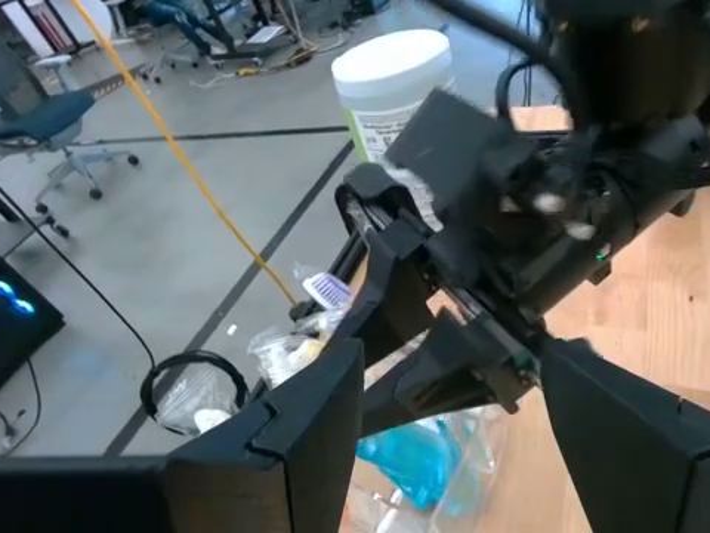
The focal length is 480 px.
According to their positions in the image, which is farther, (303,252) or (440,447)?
(303,252)

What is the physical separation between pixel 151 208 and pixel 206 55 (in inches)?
90.31

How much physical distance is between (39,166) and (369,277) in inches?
161.49

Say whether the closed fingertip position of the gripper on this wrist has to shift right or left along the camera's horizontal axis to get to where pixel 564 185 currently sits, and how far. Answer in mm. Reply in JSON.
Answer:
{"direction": "right", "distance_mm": 46}

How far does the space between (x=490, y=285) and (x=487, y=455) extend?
0.578 feet

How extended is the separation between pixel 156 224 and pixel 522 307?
2725 millimetres

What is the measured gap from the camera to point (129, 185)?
3.17 m

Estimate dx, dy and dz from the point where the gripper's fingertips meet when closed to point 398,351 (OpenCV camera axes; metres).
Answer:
(0.001, 0.023, 0.135)

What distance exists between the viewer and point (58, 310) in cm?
221.8

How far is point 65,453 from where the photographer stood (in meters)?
1.64

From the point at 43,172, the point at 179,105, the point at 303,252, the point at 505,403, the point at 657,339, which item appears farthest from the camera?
the point at 179,105

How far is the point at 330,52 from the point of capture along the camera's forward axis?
12.913 ft

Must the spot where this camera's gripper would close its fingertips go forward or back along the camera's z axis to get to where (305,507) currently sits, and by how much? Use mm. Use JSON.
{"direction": "back", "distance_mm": 40}

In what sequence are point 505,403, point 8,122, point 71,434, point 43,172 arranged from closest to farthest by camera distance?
1. point 505,403
2. point 71,434
3. point 8,122
4. point 43,172

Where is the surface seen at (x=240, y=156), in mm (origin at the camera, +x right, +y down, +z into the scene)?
(-680, -663, 2982)

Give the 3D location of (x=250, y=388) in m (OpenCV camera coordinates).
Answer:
(-0.332, 0.396, 1.589)

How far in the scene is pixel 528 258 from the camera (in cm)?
17.7

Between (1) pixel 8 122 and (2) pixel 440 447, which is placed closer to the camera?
(2) pixel 440 447

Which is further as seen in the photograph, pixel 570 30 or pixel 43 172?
pixel 43 172

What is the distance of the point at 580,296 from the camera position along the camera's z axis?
41.8 cm

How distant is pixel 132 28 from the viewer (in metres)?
4.99

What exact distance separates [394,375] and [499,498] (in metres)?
0.18

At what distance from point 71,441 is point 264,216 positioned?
118.4cm

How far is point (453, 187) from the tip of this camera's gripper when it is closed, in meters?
0.06

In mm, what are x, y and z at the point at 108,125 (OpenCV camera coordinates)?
(-2003, -1158, 4155)

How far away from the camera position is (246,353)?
1718mm

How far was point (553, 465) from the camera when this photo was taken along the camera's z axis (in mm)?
319
